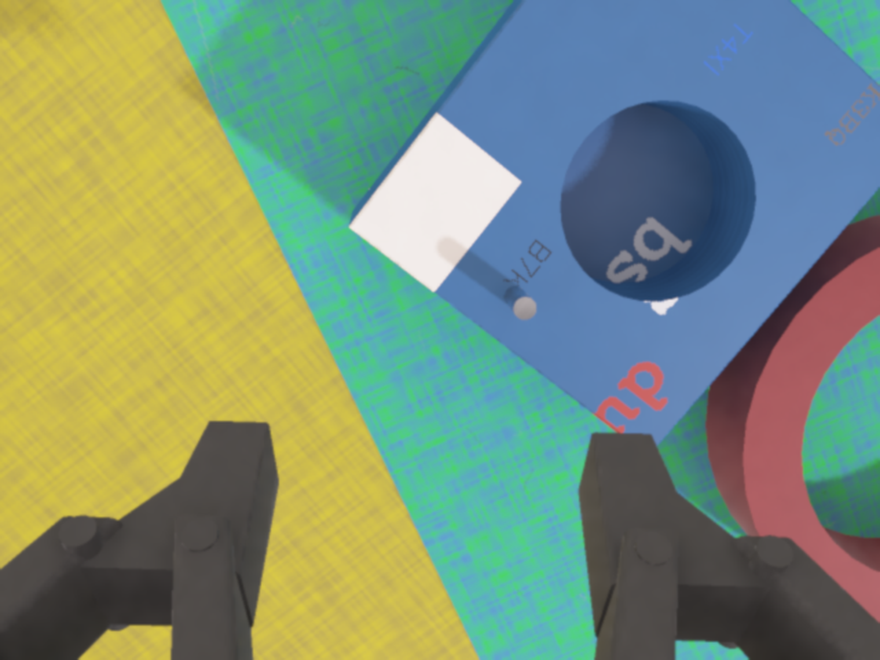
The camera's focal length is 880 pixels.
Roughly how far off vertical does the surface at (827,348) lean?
90 degrees
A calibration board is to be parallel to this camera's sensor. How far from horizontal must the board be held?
14 degrees
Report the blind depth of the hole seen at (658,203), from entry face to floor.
24 mm
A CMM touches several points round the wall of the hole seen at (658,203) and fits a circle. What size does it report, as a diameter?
42 mm
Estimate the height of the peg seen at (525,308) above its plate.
13 mm
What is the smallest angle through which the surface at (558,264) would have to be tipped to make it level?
0 degrees
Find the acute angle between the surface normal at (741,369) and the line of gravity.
90 degrees
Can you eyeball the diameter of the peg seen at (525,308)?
5 mm
